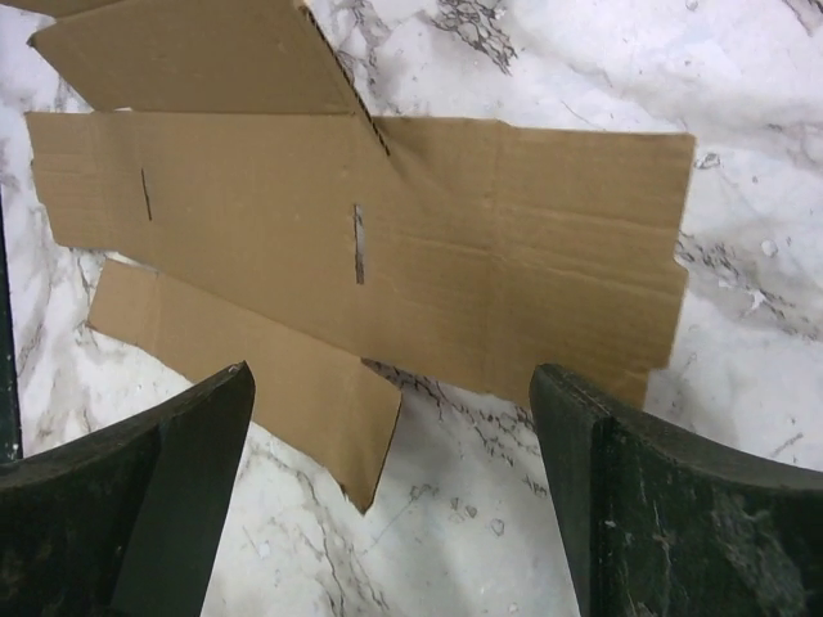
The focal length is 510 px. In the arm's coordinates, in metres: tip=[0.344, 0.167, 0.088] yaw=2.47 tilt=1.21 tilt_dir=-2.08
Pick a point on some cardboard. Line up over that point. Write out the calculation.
Cardboard: pixel (518, 244)
Where the gripper would land: (464, 400)
Error right in the picture ≈ 0.040 m
Error up in the picture ≈ 0.037 m
Picture right, in the arm's axes = (cos(yaw), sin(yaw)) = (cos(2.47), sin(2.47)) = (-0.783, 0.622)
Picture up, in the arm's axes = (-sin(yaw), cos(yaw)) = (-0.622, -0.783)
Move = error right * picture right + error up * picture up = 0.040 * (-0.783, 0.622) + 0.037 * (-0.622, -0.783) = (-0.054, -0.004) m
New position = tip + move = (0.344, 0.167) + (-0.054, -0.004) = (0.290, 0.163) m
Distance to move = sqrt((-0.054)^2 + (-0.004)^2) = 0.054 m
Lined up already (within 0.02 m)? 0.054 >= 0.02, so no
